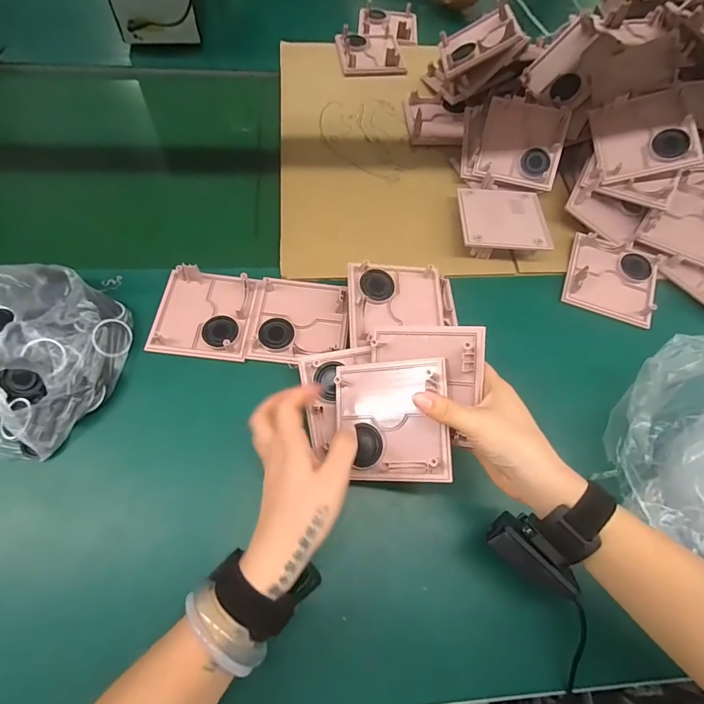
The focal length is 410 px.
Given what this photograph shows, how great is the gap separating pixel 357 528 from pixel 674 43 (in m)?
0.708

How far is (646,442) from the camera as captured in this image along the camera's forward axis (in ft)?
1.225

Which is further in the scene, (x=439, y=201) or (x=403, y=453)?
(x=439, y=201)

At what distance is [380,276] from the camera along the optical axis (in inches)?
17.81

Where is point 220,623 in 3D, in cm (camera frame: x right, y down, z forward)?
(-8.6, 17.7, 26.5)

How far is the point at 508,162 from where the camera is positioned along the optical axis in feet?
1.821

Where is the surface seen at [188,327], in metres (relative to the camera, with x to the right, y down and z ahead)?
(-0.183, -0.028, 0.453)

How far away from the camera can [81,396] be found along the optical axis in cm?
39.7

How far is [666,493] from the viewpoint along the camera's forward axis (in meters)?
0.386

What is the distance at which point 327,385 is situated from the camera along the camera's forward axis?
16.04 inches

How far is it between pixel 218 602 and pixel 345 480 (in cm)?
11.4

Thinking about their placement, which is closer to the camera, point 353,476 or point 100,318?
point 353,476

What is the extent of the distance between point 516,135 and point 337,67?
334mm

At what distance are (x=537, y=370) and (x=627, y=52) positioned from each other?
0.435 m

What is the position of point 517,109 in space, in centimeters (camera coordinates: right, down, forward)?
(22.4, -32.7, 54.9)

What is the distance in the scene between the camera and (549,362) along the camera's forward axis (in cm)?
53.5

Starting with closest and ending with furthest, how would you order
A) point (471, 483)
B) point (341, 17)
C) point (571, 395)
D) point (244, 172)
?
1. point (471, 483)
2. point (571, 395)
3. point (244, 172)
4. point (341, 17)

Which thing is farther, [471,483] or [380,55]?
[380,55]

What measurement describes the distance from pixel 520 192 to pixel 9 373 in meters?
0.633

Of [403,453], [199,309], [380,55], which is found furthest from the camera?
[380,55]

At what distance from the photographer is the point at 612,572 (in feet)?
0.939

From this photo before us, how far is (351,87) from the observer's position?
2.188 feet

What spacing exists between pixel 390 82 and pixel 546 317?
0.466 metres
